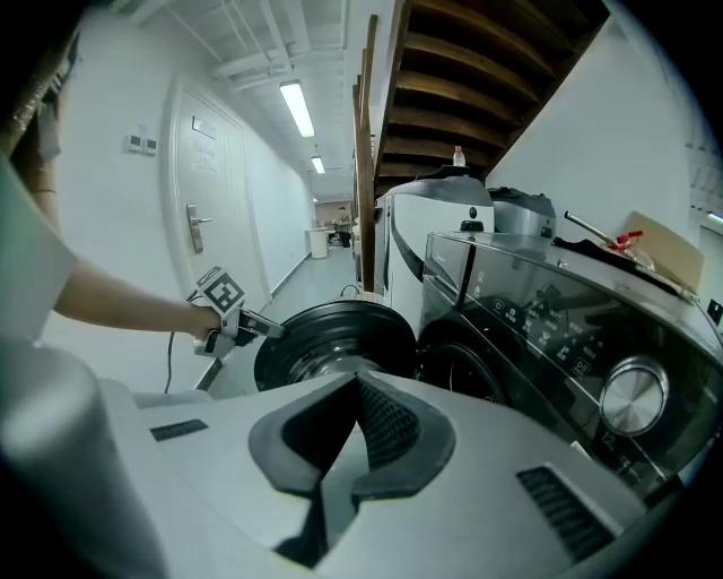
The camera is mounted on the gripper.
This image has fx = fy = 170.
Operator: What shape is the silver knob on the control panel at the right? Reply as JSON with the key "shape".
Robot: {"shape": "round"}
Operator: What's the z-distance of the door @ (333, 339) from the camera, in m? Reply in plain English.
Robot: Roughly 0.37 metres.
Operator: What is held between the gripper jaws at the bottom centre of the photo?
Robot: Nothing; they're empty.
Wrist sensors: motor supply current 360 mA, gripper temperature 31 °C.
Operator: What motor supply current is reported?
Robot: 360 mA
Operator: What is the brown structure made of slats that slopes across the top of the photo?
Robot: It is the underside of a wooden staircase.
